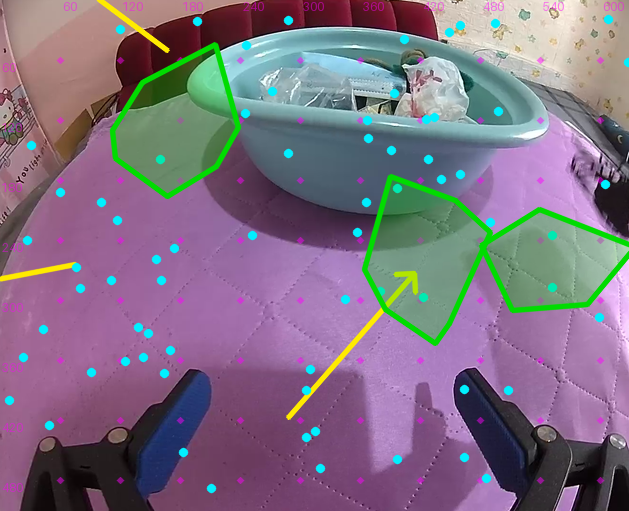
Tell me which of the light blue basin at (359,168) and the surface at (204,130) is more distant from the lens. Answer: the surface at (204,130)
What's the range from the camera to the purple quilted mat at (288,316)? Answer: roughly 0.162 m
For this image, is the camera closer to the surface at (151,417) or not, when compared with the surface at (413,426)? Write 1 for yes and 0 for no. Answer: 1
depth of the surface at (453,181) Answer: roughly 0.161 m
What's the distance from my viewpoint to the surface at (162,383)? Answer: roughly 0.137 m
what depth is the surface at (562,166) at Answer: roughly 0.247 m
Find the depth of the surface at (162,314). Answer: roughly 0.163 m
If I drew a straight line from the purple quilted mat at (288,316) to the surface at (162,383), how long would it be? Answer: roughly 0.084 m
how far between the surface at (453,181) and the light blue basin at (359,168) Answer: roughly 0.063 m
